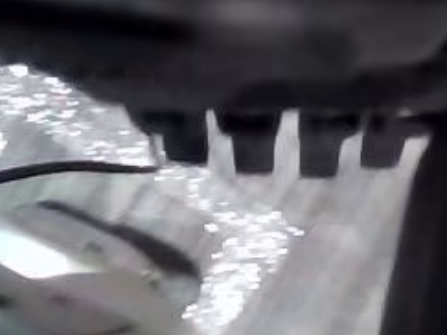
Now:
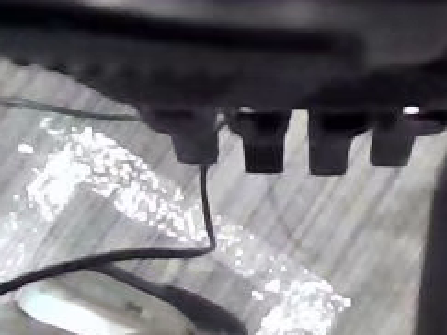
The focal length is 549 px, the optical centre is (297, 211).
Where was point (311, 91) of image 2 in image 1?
on the gripper
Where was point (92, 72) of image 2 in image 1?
on the gripper
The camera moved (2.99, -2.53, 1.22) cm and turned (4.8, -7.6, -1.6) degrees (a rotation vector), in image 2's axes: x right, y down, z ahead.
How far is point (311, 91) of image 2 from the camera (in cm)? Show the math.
Match in image 1: it moves with the camera, so can't triangulate
Estimated depth ≈ 6.9 cm
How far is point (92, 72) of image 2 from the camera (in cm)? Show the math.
Match in image 1: it moves with the camera, so can't triangulate
Estimated depth ≈ 6.5 cm
